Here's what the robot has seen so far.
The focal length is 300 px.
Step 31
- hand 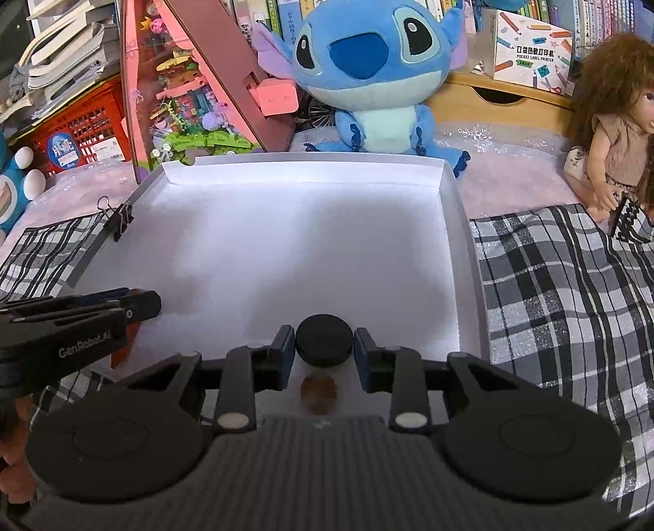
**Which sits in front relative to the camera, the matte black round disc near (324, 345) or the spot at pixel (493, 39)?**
The matte black round disc near (324, 345) is nearer the lens.

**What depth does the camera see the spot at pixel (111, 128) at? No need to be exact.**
Roughly 35 centimeters.

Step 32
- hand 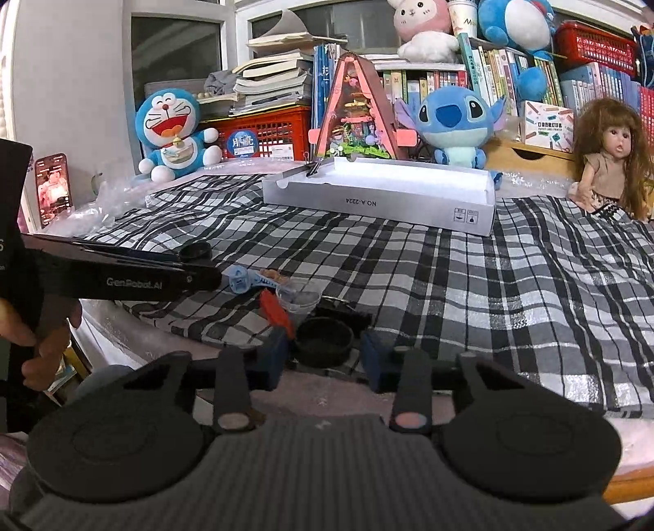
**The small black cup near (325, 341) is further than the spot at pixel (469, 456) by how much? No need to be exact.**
11 centimeters.

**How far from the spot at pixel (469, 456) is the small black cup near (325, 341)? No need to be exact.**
Roughly 11 centimeters.

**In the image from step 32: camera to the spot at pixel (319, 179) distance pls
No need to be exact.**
It's roughly 51 centimeters from the lens.

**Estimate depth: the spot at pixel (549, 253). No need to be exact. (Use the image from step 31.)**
It's 19 centimeters away.

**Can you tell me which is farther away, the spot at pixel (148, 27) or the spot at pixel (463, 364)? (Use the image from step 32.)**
Probably the spot at pixel (148, 27).

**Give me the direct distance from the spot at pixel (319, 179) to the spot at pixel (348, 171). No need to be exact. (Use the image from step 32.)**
Looks like 8 centimeters.

